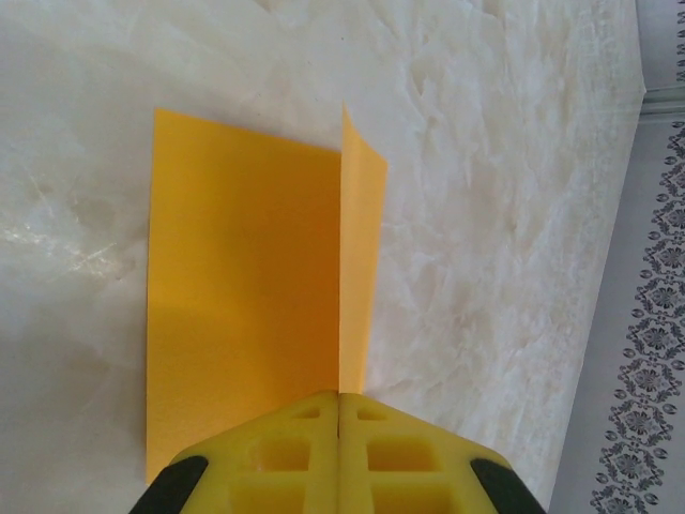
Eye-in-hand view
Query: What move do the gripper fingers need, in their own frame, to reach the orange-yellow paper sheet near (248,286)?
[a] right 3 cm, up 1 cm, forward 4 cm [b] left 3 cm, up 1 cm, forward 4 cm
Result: b
